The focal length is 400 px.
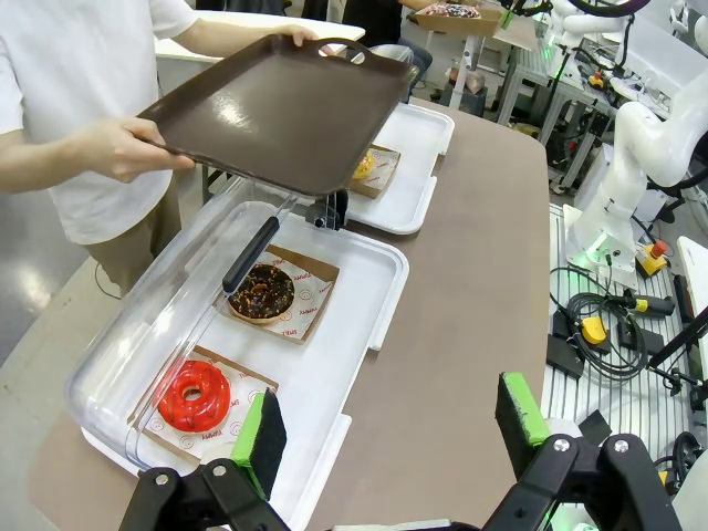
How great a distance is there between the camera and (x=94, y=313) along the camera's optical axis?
1.426 meters

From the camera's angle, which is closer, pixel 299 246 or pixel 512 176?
pixel 299 246

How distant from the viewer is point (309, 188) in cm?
43.9

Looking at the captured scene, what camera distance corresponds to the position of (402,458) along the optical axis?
444 millimetres

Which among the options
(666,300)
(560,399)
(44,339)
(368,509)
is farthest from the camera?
(44,339)

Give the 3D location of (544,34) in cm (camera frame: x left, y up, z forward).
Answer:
(-126.0, 156.1, 211.1)

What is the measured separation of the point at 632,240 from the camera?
844 mm

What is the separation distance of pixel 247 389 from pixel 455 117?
84.4 centimetres

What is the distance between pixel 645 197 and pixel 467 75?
1.244 metres

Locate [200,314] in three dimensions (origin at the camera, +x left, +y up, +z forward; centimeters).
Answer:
(20.4, -5.8, 50.6)

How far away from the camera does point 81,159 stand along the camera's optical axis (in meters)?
0.397

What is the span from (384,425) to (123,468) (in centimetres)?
32.6

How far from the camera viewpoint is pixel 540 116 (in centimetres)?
220.4

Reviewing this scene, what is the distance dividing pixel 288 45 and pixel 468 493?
765 millimetres

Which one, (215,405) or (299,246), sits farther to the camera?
(299,246)

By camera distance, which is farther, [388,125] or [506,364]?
[388,125]

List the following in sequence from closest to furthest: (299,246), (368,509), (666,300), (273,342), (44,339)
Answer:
(368,509) < (273,342) < (299,246) < (666,300) < (44,339)

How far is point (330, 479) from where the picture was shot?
0.417 metres

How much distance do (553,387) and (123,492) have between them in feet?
2.385

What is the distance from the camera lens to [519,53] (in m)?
1.882

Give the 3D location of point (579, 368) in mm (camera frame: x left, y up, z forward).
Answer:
(-450, -195, 699)

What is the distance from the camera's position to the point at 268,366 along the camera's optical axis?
48.5 cm

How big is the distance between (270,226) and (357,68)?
0.423 metres
